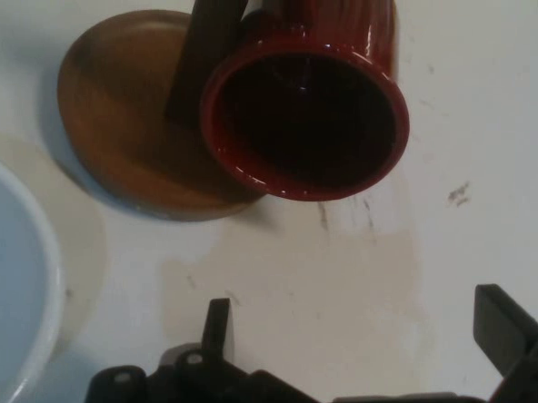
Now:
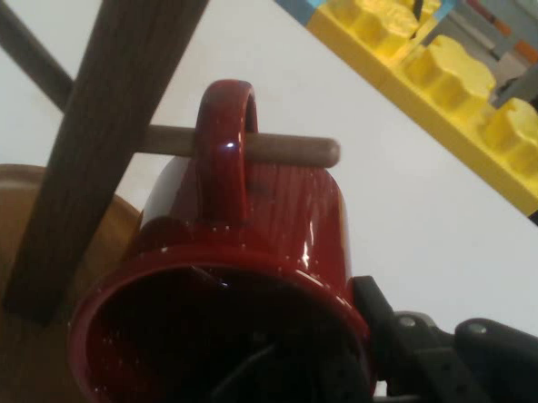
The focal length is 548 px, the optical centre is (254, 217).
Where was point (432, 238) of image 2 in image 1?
[526, 70]
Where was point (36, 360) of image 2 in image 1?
[193, 155]
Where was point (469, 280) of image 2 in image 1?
out of view
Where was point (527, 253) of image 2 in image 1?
out of view
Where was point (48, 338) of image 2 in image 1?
[199, 140]
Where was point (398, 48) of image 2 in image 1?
out of view
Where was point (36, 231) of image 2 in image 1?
[192, 39]
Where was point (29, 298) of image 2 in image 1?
[184, 105]
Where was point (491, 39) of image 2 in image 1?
out of view
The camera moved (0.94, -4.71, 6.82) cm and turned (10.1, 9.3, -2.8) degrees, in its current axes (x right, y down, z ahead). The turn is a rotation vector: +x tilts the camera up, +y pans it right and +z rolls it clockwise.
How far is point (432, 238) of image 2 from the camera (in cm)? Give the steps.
Match in image 1: (526, 70)
Lens distortion: small
With the camera's turn undone = (526, 70) rotated by (-10.1, -9.3, 2.8) degrees = (421, 186)
Parallax in y = 186 - 238 = -52 px
Pixels from centre = 186 - 217 = -31 px
Depth = (focal length * move down - pixels from centre * move ahead) / parallax = (548 * (-4.71) - (-31) * 6.82) / (-52) = (-2581.08 - (-211.42)) / (-52) = -2369.66 / (-52) = 45.6 cm
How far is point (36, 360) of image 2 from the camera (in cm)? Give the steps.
Match in image 1: (193, 155)
Lens distortion: small
With the camera's turn undone = (193, 155) rotated by (-10.1, -9.3, 2.8) degrees = (102, 246)
Parallax in y = 246 - 360 = -114 px
Pixels from centre = 246 - 217 = 29 px
Depth = (focal length * move down - pixels from centre * move ahead) / parallax = (548 * (-4.71) - 29 * 6.82) / (-114) = (-2581.08 - 197.78) / (-114) = -2778.86 / (-114) = 24.4 cm
